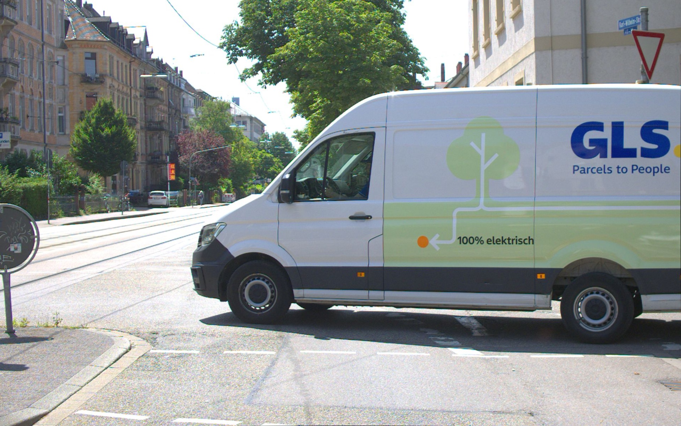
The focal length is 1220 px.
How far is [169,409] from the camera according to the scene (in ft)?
28.1

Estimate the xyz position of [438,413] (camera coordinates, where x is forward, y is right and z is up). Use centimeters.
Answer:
(849, 70, -142)

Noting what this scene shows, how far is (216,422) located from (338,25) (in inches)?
1739

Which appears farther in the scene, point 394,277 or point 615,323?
point 394,277

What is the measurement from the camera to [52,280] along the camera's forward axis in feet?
65.6

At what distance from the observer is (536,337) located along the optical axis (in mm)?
12634

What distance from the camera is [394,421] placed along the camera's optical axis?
816 cm

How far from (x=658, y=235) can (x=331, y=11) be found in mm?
41552

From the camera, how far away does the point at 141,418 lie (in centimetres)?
822

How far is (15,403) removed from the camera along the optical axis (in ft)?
27.5

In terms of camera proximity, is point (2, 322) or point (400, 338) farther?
point (2, 322)

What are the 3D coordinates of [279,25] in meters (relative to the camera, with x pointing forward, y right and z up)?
(60.55, -2.93, 9.05)

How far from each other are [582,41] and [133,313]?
1184 centimetres

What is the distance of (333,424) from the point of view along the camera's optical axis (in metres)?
8.01

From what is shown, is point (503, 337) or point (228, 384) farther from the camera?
point (503, 337)

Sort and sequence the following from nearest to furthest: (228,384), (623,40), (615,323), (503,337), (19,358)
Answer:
1. (228,384)
2. (19,358)
3. (615,323)
4. (503,337)
5. (623,40)

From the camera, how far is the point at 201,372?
10.2 meters

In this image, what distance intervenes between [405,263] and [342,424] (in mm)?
4680

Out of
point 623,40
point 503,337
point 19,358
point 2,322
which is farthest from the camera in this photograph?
point 623,40

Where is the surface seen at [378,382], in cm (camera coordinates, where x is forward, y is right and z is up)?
(954, 31, -136)

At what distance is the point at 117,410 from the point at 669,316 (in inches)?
225

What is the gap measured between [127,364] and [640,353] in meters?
4.77

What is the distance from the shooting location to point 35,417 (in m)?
8.02
